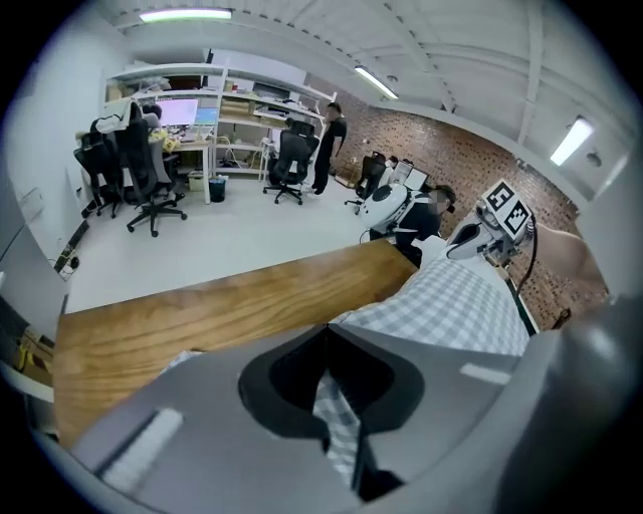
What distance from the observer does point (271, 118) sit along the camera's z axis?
204.0 centimetres

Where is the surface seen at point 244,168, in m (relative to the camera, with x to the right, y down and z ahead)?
(-1.490, -1.578, 2.434)

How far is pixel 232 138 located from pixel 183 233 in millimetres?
2134

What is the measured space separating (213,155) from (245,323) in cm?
298.8

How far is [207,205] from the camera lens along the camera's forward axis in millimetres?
1602

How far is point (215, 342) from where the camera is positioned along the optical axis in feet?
0.60

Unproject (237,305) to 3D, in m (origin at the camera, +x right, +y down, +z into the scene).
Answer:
(-0.154, 0.093, 0.240)

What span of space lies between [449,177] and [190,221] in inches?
179.45

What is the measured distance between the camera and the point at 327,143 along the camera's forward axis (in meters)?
2.16

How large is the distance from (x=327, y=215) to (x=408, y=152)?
290.2cm

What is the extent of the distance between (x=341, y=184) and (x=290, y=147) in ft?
9.33

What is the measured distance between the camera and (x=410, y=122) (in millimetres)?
2860

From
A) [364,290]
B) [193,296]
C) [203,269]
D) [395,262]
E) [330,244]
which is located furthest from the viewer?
[330,244]

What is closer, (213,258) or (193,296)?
(193,296)

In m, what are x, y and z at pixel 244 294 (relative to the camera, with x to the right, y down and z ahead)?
(-0.149, 0.078, 0.260)

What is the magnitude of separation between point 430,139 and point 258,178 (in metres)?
3.95

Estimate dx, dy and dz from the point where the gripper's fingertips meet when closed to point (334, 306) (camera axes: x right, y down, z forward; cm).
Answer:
(1.1, 5.9, 19.6)

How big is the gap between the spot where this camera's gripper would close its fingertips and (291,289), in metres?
0.21

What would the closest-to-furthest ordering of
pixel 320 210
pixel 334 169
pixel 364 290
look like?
pixel 364 290
pixel 320 210
pixel 334 169

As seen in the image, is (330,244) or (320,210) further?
(320,210)

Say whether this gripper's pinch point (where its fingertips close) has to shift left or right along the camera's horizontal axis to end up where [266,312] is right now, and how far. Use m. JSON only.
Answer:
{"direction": "left", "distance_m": 0.111}

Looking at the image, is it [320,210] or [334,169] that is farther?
[334,169]

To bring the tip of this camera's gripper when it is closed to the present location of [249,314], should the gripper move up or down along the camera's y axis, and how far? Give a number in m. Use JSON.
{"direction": "down", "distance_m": 0.054}

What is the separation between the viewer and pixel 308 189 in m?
3.02

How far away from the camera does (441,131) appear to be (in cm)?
240.1

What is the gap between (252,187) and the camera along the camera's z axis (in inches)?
91.34

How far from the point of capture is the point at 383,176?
8.203 feet
